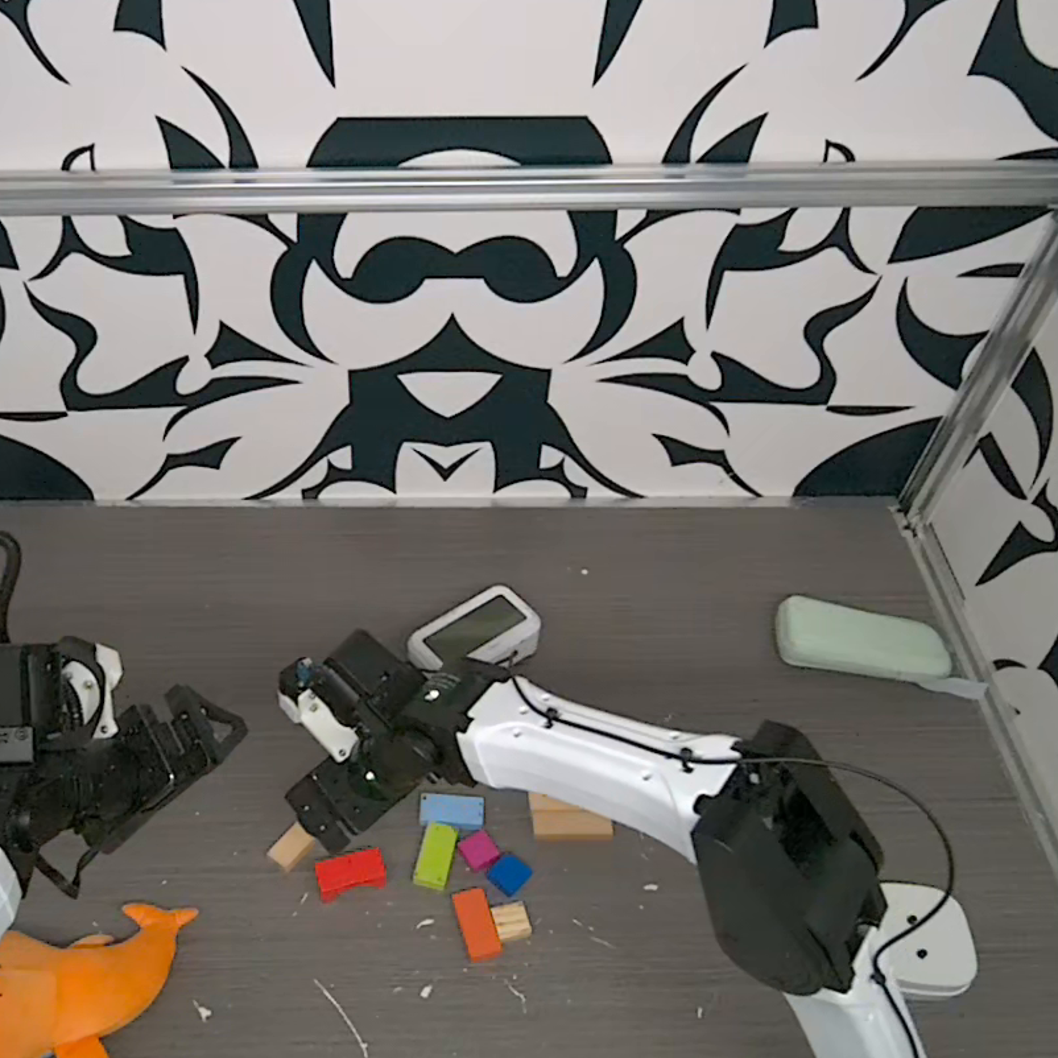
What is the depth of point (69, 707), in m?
0.681
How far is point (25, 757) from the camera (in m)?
0.604
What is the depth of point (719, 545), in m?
1.246
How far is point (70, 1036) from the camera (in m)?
0.800
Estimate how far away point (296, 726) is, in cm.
85.9
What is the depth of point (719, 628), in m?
1.098
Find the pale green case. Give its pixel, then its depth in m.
(811, 632), 1.087 m
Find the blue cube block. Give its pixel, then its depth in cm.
(509, 872), 93.0 cm
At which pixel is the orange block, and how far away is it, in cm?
(482, 939), 88.2 cm
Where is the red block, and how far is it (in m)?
(347, 872), 0.904 m
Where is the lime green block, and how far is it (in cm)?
(435, 854), 93.2 cm
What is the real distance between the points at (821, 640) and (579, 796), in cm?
58.0
